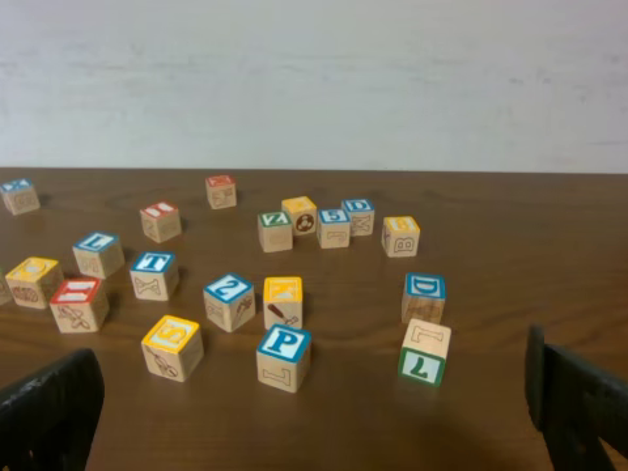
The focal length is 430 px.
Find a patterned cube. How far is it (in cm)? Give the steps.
Pixel: (228, 293)
Opposite edges: (208, 317), (251, 285)
Apparent size = √((251 - 208)² + (317 - 285)²) = 54 px
Physical size ≈ 4.5 cm
Depth = focal length · physical size / apparent size = 430 · 4.5 / 54 = 35.8 cm
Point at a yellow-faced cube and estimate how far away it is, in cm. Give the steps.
Pixel: (399, 234)
Opposite edges: (401, 216), (401, 255)
Apparent size = 255 - 216 = 39 px
Physical size ≈ 4.0 cm
Depth = focal length · physical size / apparent size = 430 · 4.0 / 39 = 44.1 cm
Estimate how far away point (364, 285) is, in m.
0.397
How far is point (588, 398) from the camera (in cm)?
7.7
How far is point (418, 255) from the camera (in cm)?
44.4
